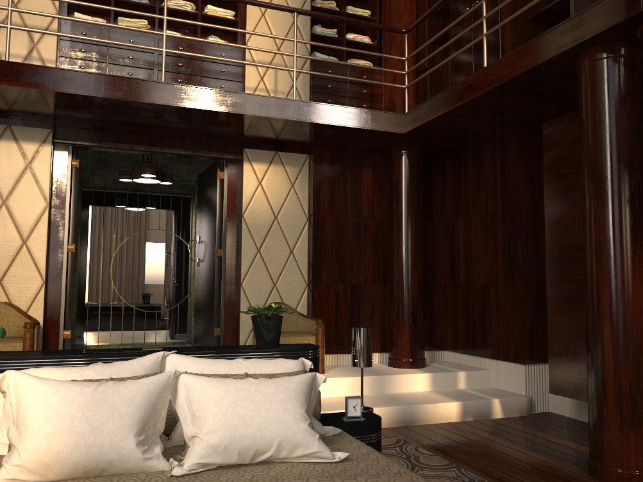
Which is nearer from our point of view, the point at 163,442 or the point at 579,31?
the point at 163,442

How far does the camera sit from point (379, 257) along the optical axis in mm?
5181

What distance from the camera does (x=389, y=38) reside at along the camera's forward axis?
5561 mm

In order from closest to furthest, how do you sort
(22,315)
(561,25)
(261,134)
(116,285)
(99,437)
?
(99,437), (561,25), (22,315), (261,134), (116,285)

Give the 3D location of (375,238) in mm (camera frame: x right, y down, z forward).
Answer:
(491, -21, 5180)

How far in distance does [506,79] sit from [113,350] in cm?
268

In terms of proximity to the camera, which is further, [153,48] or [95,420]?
[153,48]

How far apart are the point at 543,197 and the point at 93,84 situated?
3.46 meters

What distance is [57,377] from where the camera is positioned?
2009 mm

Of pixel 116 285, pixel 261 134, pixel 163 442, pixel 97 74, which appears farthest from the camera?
pixel 116 285

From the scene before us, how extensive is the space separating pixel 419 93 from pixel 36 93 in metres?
3.44

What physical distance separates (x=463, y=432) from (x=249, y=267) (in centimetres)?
215

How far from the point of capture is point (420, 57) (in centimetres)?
558

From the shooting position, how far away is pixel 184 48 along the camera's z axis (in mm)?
4841

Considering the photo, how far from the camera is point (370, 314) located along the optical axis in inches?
201

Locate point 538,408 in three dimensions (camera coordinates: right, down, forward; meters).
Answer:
(1.69, 1.30, 4.42)

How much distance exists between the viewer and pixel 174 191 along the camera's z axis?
655cm

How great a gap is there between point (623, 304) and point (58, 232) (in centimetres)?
393

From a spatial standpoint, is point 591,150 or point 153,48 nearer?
point 591,150

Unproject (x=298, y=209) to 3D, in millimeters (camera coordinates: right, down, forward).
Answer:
(-204, -275, 5031)

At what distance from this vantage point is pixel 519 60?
3.35 meters

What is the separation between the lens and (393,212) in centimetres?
496

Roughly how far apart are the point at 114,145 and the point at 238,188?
1.07 metres
